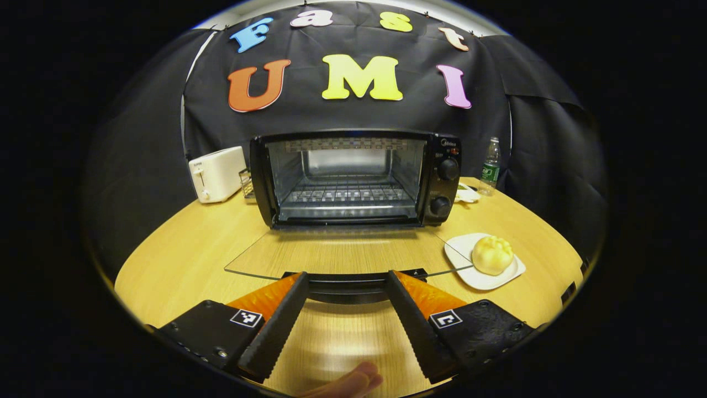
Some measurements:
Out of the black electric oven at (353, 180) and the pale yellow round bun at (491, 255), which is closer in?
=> the pale yellow round bun
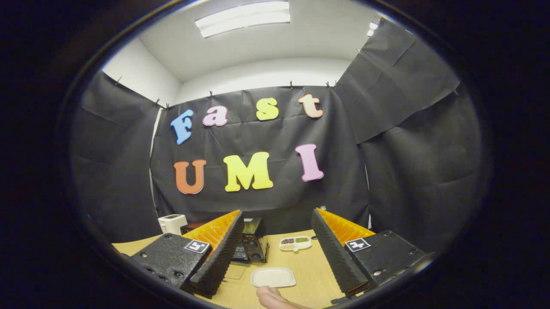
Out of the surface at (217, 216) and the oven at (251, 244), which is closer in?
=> the oven at (251, 244)
